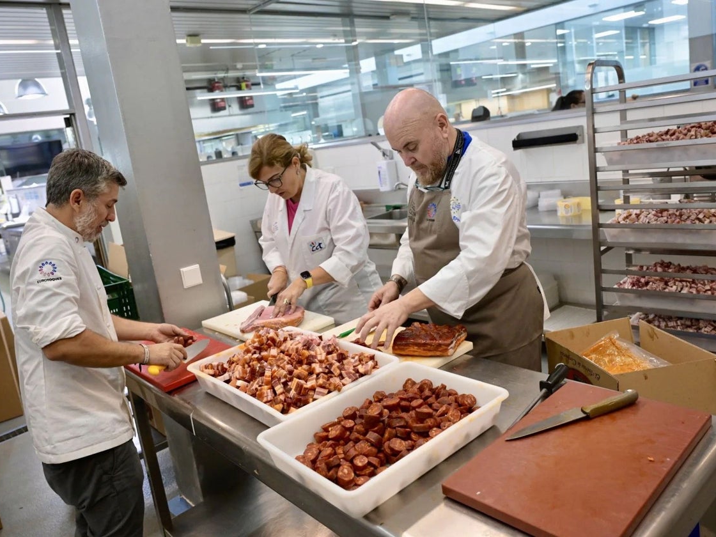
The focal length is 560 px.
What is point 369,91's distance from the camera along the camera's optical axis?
19.8 feet

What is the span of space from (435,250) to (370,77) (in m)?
4.21

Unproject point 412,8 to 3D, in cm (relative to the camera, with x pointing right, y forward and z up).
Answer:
(53, 547, 253)

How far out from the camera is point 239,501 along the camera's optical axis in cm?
275

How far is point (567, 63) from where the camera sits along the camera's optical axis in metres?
4.35

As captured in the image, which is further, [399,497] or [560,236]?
[560,236]

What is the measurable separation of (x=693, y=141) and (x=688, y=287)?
0.75 metres

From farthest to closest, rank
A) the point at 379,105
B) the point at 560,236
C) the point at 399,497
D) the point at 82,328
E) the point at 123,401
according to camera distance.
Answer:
the point at 379,105, the point at 560,236, the point at 123,401, the point at 82,328, the point at 399,497

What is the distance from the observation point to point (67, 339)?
1.85m

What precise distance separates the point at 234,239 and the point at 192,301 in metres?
3.14

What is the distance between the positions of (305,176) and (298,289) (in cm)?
69

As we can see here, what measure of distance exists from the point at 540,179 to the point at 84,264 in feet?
11.1

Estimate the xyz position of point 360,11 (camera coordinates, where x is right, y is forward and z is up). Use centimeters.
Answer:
(3, 609, 279)

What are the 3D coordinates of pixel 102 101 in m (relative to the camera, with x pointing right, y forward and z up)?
(-1.27, 2.82, 0.83)

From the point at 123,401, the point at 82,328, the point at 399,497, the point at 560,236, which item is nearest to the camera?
the point at 399,497

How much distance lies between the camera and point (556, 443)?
128 centimetres

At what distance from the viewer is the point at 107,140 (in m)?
2.89

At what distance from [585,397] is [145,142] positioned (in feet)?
7.51

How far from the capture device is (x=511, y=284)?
2255 mm

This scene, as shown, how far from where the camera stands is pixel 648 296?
2963mm

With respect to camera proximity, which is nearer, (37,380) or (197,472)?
(37,380)

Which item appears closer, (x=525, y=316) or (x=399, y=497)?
(x=399, y=497)

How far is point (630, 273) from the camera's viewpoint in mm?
2998
